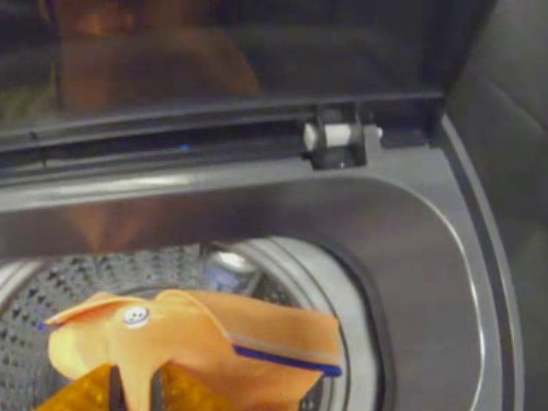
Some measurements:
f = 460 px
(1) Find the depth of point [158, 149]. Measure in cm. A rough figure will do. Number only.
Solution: 22
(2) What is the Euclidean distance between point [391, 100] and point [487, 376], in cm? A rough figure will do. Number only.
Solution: 18
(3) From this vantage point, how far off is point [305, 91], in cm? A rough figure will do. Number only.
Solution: 23
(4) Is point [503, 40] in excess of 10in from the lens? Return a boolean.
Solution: true
